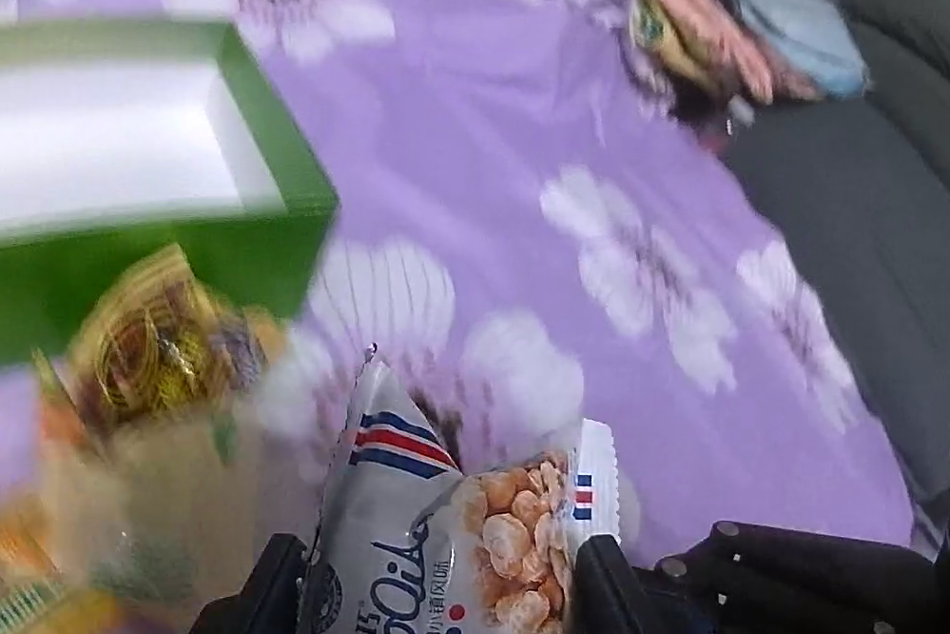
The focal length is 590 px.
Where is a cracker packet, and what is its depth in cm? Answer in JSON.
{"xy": [432, 562], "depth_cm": 10.3}
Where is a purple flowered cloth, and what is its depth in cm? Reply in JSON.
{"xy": [537, 248], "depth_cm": 39.6}
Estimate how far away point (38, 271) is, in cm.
16.0
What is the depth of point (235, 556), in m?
0.162
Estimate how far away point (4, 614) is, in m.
0.126
